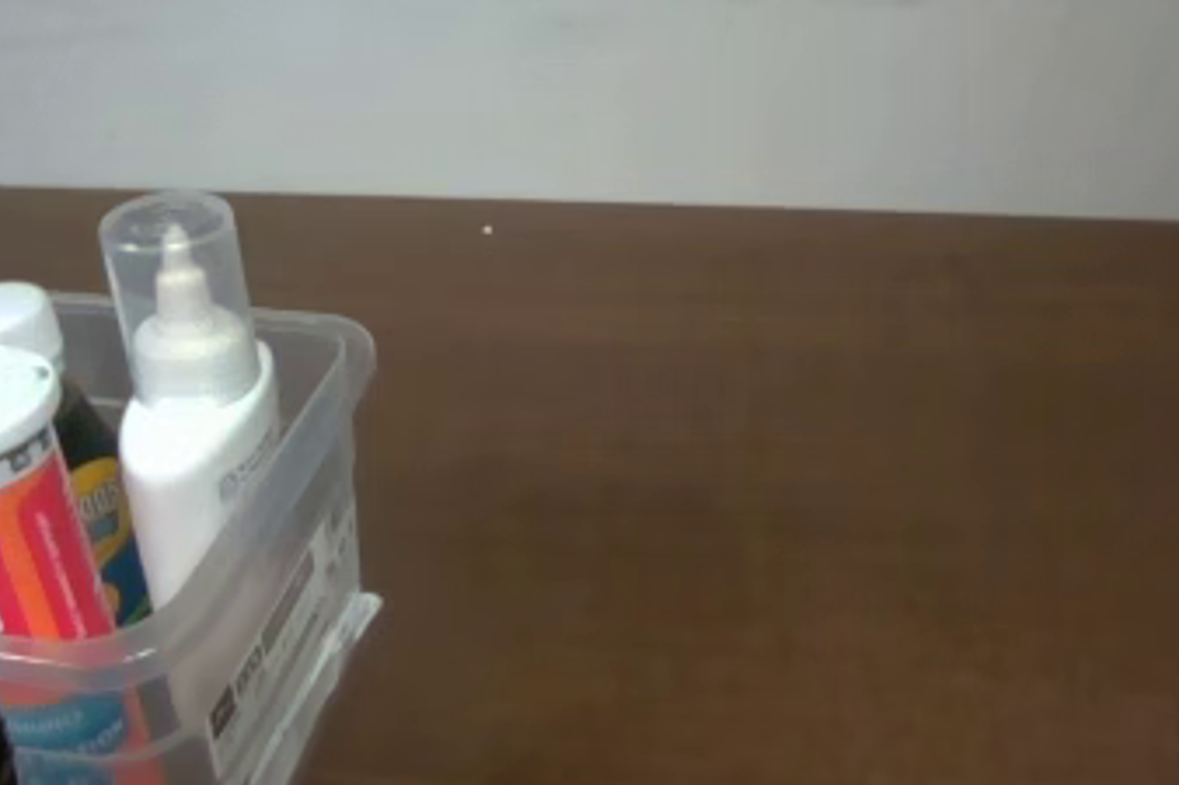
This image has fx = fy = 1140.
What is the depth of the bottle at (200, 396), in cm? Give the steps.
Physical span ≈ 3.4 cm
Endpoints: (130, 402), (273, 391)
Apparent span = √((273 − 130)² + (402 − 391)²) = 143 px
Distance = focal length × physical span ÷ apparent span = 1140 × 3.4 ÷ 143 = 27.1 cm
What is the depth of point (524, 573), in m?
0.37
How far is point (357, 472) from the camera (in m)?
0.42
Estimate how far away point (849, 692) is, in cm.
32.1
